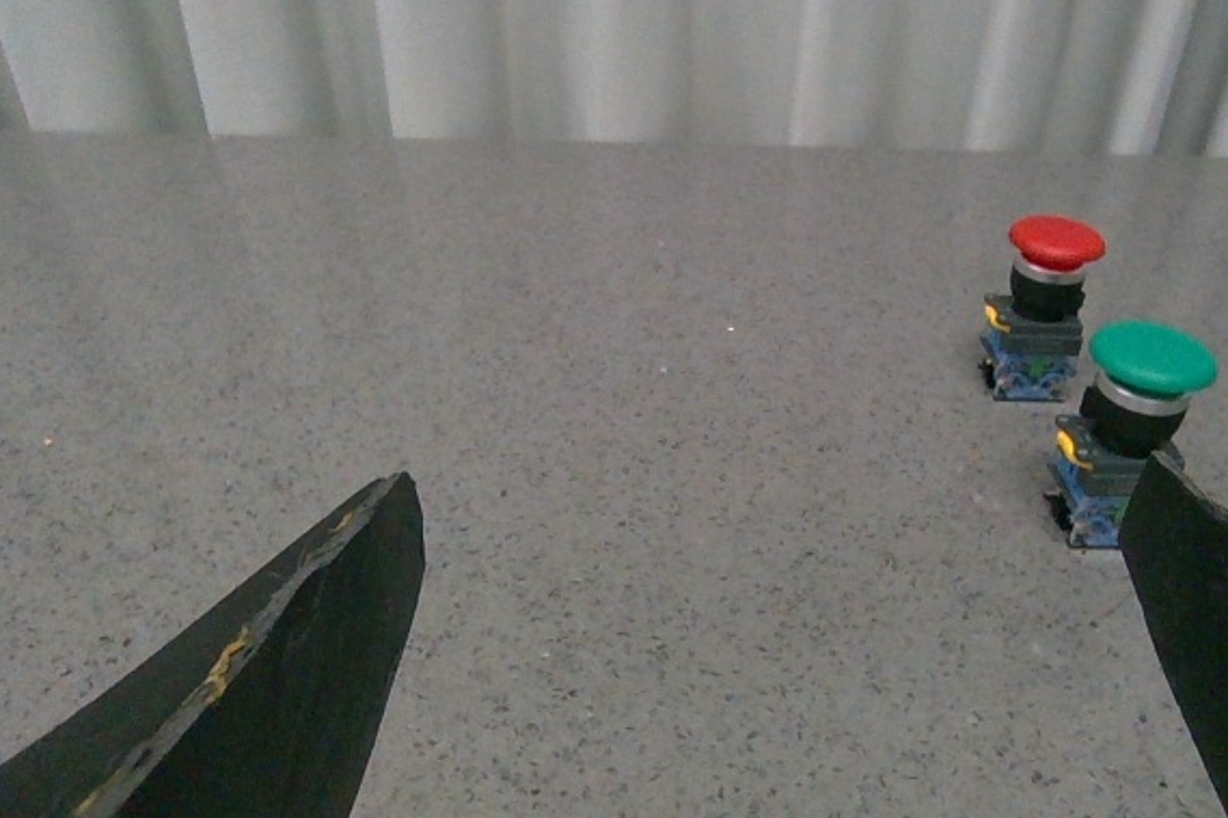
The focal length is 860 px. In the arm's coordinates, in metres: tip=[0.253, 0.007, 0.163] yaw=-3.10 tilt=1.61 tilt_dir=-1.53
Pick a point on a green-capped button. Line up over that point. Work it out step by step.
Green-capped button: pixel (1153, 359)
Where the gripper would land: below the image
Offset right in the image: about 0.141 m
Offset up in the image: about 0.152 m
Image right, in the arm's axes = (cos(yaw), sin(yaw)) = (cos(-3.10), sin(-3.10)) = (-0.999, -0.042)
Image up, in the arm's axes = (-sin(yaw), cos(yaw)) = (0.042, -0.999)
Move = offset right * image right + offset up * image up = 0.141 * (-0.999, -0.042) + 0.152 * (0.042, -0.999) = (-0.134, -0.158) m
Target = tip + move = (0.253, 0.007) + (-0.134, -0.158) = (0.119, -0.151) m
Distance to move = sqrt((-0.134)^2 + (-0.158)^2) = 0.207 m
Lined up already (within 0.02 m)? 0.207 >= 0.02, so no
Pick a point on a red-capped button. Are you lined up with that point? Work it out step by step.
Red-capped button: pixel (1058, 244)
Where the gripper would land: below the image
Offset right in the image: about 0.145 m
Offset up in the image: about 0.242 m
Image right, in the arm's axes = (cos(yaw), sin(yaw)) = (cos(-3.10), sin(-3.10)) = (-0.999, -0.042)
Image up, in the arm's axes = (-sin(yaw), cos(yaw)) = (0.042, -0.999)
Move = offset right * image right + offset up * image up = 0.145 * (-0.999, -0.042) + 0.242 * (0.042, -0.999) = (-0.135, -0.248) m
Target = tip + move = (0.253, 0.007) + (-0.135, -0.248) = (0.118, -0.241) m
Distance to move = sqrt((-0.135)^2 + (-0.248)^2) = 0.282 m
Lined up (within 0.02 m)? 0.282 >= 0.02, so no
